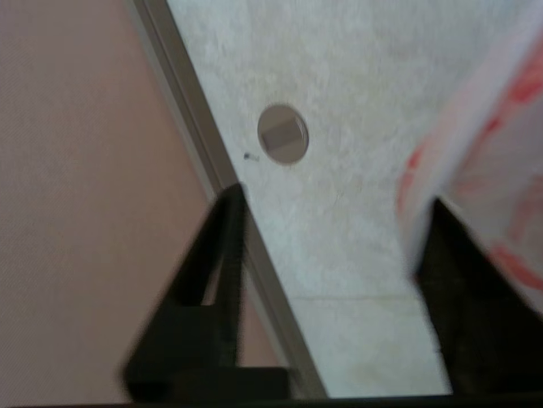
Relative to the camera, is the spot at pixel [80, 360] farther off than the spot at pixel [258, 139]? nope
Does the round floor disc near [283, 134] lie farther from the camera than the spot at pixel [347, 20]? yep
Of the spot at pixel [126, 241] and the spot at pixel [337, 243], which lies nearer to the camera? spot at pixel [126, 241]
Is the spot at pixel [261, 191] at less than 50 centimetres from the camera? yep
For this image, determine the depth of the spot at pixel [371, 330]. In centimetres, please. 38.9
